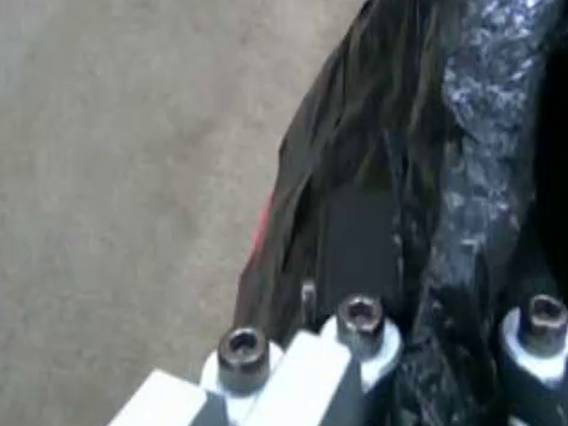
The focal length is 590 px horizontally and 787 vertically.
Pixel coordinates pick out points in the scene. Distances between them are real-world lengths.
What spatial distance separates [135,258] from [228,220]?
0.272 feet

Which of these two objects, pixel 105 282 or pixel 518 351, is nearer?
pixel 518 351

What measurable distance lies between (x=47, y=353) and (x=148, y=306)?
0.249ft

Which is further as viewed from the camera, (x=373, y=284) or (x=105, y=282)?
(x=105, y=282)

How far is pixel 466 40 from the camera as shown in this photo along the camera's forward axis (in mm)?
101

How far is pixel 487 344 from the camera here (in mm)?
91

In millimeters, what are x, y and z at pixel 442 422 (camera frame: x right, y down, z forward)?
(24, 24, 89)

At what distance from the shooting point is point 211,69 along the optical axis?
626 mm

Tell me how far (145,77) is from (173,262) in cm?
16.6

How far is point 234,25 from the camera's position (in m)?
0.66

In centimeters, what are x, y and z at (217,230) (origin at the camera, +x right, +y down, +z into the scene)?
(-5.7, 1.1, 53.8)

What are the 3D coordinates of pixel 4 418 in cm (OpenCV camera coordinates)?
(-19.2, 10.7, 44.2)

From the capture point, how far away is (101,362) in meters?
0.47

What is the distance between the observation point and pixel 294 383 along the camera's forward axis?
0.08m

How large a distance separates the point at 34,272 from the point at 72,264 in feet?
0.09

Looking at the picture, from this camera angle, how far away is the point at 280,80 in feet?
2.09

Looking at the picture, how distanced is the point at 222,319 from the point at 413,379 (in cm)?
41.6

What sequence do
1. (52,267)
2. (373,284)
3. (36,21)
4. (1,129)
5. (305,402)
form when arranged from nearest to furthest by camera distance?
(305,402), (373,284), (52,267), (1,129), (36,21)

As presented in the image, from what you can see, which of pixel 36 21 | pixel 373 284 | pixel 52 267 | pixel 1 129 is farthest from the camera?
pixel 36 21

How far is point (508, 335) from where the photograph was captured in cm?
9.1

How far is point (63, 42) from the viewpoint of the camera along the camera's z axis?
61.1cm

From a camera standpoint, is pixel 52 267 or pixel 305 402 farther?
pixel 52 267
